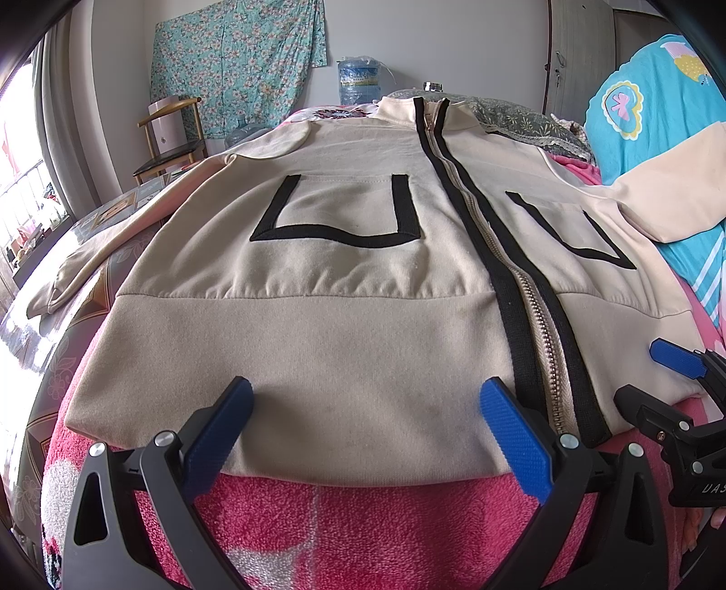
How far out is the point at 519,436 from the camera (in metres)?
0.074

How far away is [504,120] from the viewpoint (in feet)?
1.499

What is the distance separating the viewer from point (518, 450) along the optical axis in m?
0.072

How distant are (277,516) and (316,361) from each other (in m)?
0.069

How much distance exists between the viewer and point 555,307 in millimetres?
123

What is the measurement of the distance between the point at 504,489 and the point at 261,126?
2078 mm

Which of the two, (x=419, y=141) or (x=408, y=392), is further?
(x=419, y=141)

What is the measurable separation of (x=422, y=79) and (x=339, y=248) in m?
1.920

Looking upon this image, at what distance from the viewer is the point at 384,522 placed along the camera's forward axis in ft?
0.262

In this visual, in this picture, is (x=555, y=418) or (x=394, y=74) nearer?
(x=555, y=418)

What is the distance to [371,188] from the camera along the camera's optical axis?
0.240 metres

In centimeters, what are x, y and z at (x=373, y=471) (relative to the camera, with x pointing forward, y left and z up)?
(9.1, -0.4, -6.2)

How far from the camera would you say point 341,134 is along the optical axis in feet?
1.190

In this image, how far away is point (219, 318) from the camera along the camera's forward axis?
0.131m

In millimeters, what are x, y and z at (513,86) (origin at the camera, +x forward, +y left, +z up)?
(1302, -1062, 1550)

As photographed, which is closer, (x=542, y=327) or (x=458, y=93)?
(x=542, y=327)

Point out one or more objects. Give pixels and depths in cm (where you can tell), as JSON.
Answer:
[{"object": "cream zip-up jacket", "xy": [345, 327], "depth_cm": 12.8}, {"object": "chair", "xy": [173, 141], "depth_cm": 134.7}, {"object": "water bottle", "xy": [359, 82]}, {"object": "pink blanket", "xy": [345, 522], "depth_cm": 8.0}]

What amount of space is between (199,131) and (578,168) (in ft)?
6.072
